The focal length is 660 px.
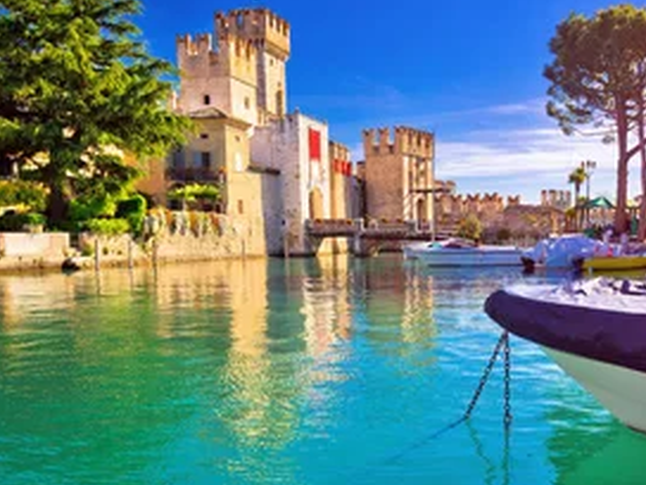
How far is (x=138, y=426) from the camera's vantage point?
7.22 meters

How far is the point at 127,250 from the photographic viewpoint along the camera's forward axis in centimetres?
3913

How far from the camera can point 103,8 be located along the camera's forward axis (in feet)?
129

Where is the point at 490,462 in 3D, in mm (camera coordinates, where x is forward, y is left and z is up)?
(5552, -1440, -1898)

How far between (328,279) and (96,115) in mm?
16607

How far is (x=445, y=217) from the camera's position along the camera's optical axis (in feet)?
238

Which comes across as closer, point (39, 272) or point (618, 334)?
point (618, 334)

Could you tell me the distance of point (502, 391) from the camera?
7849mm

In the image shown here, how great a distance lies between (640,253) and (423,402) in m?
22.5

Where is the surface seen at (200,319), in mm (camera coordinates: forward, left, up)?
(15701, 2571, -1716)

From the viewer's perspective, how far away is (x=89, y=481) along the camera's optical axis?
580 centimetres

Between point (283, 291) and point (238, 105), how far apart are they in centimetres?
3651

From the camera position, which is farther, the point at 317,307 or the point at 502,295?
the point at 317,307

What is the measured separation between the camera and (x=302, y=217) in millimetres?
55575

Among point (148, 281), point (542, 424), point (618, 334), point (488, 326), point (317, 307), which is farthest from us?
point (148, 281)

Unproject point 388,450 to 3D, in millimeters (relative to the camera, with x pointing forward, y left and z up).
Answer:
(6010, -607, -1877)

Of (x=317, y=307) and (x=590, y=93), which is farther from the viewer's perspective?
(x=590, y=93)

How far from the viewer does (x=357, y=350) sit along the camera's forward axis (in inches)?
437

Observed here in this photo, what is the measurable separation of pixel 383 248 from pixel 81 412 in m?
57.3

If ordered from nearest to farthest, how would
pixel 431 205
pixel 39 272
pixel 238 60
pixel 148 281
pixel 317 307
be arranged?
1. pixel 317 307
2. pixel 148 281
3. pixel 39 272
4. pixel 238 60
5. pixel 431 205

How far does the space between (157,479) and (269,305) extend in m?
12.9

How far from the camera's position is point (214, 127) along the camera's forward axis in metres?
50.9

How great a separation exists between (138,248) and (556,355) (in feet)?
121
